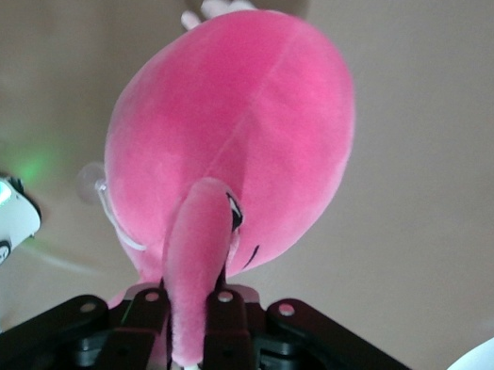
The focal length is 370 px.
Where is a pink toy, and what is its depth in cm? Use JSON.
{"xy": [233, 124], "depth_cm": 17.2}
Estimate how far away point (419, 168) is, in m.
0.524
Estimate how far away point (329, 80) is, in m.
0.192
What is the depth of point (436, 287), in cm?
64.7
